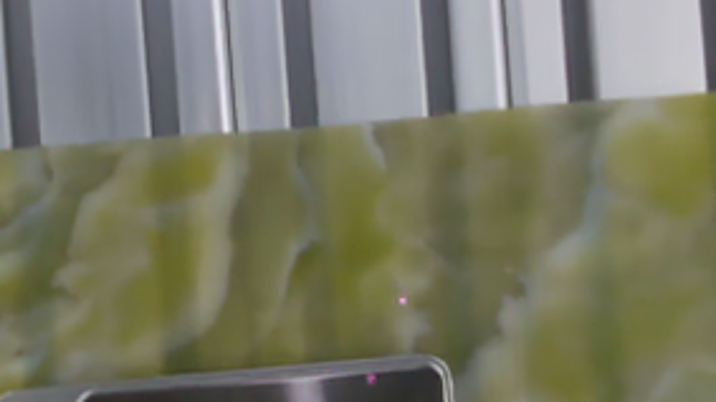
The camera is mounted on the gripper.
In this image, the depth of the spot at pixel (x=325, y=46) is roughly 334 mm.
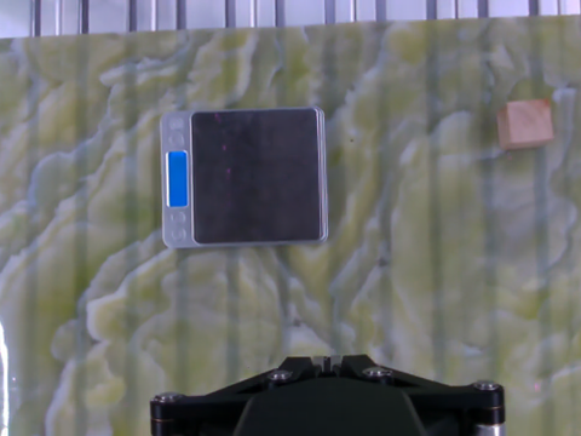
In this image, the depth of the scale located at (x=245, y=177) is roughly 423 mm.
